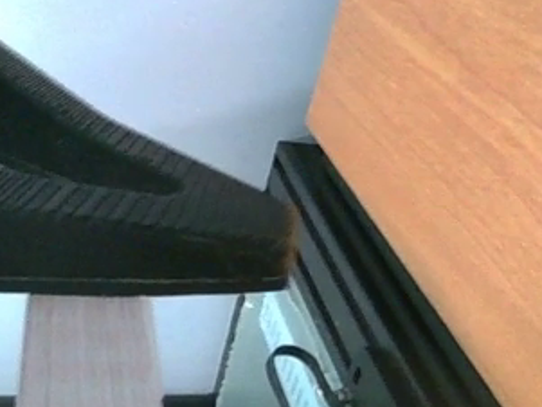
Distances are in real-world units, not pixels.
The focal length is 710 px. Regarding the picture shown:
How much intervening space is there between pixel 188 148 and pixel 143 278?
46.5 centimetres

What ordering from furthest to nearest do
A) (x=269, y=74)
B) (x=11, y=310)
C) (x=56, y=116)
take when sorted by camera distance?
(x=11, y=310), (x=269, y=74), (x=56, y=116)

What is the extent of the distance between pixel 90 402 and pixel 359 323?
354 mm

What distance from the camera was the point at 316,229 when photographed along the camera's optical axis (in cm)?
47.8

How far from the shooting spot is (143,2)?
0.470 m

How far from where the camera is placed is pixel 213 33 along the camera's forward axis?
49.4cm

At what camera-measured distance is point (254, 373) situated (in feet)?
1.876

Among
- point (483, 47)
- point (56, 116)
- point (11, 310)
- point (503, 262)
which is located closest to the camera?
point (56, 116)

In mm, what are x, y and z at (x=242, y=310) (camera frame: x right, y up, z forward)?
(-25, -91, 602)

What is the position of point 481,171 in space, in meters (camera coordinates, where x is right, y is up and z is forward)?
(0.085, 0.013, 0.305)

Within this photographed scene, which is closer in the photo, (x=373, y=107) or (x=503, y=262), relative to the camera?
(x=503, y=262)

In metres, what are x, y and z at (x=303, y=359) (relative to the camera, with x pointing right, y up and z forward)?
(0.018, -0.088, 0.402)

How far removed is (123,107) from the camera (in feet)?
1.664

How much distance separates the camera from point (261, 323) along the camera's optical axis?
1.809 ft

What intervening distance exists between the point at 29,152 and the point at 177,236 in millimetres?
34

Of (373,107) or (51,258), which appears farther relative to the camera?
(373,107)

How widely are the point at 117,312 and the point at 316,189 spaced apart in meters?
0.415

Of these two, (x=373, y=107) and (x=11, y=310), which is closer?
(x=373, y=107)

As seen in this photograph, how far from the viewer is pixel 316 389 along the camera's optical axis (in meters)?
0.436

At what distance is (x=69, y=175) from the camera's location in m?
0.098

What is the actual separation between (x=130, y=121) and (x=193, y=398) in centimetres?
31.0

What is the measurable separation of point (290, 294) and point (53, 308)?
0.432m

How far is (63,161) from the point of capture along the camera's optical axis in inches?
3.84
